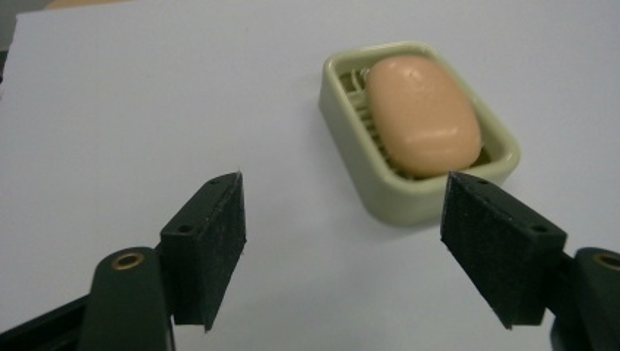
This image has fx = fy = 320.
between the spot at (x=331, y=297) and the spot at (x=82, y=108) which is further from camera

spot at (x=82, y=108)

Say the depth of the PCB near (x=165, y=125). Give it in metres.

Not found

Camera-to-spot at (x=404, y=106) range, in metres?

0.178

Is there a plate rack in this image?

No

